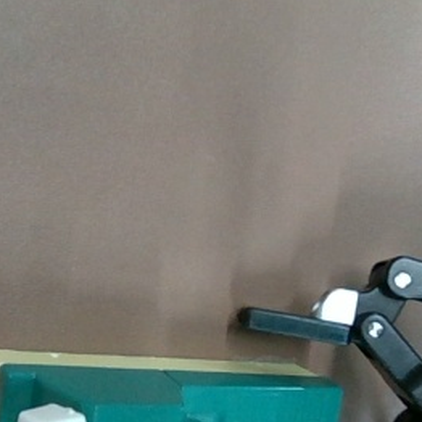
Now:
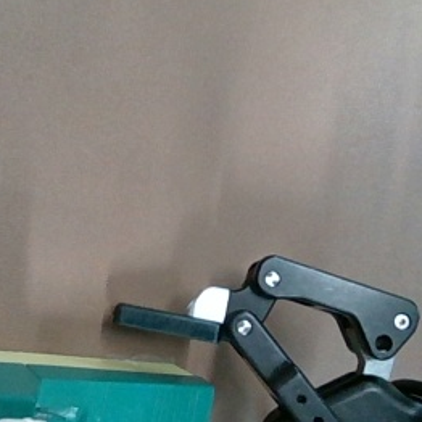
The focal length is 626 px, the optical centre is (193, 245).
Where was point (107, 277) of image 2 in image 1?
[230, 281]
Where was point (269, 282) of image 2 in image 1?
[400, 283]
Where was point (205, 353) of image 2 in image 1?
[325, 353]
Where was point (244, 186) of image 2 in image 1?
[360, 182]
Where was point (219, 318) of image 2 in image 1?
[348, 320]
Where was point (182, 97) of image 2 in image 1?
[299, 97]
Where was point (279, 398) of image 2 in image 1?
[412, 400]
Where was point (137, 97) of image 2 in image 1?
[256, 100]
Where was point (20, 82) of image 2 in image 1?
[145, 93]
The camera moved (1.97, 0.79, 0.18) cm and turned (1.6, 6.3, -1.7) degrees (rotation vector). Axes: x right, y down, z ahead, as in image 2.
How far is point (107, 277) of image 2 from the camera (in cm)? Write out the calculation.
Match in image 1: (230, 281)
Lens distortion: small
With the camera's turn undone = (230, 281) rotated by (-1.6, -6.3, 1.7) degrees = (160, 299)
Disparity in x = 160 - 107 = 53 px
Pixels from centre = 160 - 193 = -33 px
Depth = (focal length * move right - pixels from centre * move ahead) / disparity = (626 * 1.97 - (-33) * 0.18) / 53 = (1233.22 - (-5.94)) / 53 = 1239.16 / 53 = 23.4 cm
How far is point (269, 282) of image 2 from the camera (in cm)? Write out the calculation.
Match in image 1: (400, 283)
Lens distortion: small
With the camera's turn undone = (400, 283) rotated by (-1.6, -6.3, 1.7) degrees = (325, 304)
Disparity in x = 325 - 269 = 56 px
Pixels from centre = 325 - 193 = 132 px
Depth = (focal length * move right - pixels from centre * move ahead) / disparity = (626 * 1.97 - 132 * 0.18) / 56 = (1233.22 - 23.76) / 56 = 1209.46 / 56 = 21.6 cm
